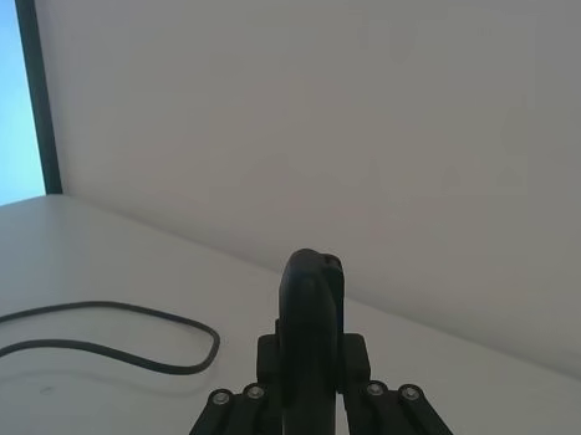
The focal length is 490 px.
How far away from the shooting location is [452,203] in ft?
1.42

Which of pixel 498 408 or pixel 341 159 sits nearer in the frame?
pixel 498 408

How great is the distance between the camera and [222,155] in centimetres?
56.6

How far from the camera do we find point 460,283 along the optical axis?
17.71 inches

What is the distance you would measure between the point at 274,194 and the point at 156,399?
265mm

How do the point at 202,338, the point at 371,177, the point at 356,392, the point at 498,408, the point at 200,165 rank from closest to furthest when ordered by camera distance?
the point at 356,392
the point at 498,408
the point at 202,338
the point at 371,177
the point at 200,165

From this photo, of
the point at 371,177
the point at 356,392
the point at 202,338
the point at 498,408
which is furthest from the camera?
the point at 371,177

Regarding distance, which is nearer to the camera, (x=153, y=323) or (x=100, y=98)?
(x=153, y=323)

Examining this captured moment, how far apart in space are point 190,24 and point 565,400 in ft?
1.63

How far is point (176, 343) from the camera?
15.72 inches

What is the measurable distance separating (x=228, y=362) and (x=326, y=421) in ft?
0.77

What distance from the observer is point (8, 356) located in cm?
37.2

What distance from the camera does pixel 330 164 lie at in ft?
1.61

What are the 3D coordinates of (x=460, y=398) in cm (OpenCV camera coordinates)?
(12.6, 13.4, 35.3)

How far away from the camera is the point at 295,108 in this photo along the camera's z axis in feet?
1.62

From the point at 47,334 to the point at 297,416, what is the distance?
324 mm

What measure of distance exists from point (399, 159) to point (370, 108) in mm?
54

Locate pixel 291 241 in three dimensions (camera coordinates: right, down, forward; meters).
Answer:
(0.001, 0.027, 0.543)

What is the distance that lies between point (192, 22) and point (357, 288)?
0.33 metres

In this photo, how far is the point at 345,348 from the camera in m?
0.16

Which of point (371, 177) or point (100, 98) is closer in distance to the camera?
point (371, 177)

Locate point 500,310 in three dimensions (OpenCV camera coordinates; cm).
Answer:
(19.0, 8.4, 43.5)

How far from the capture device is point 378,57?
431 mm
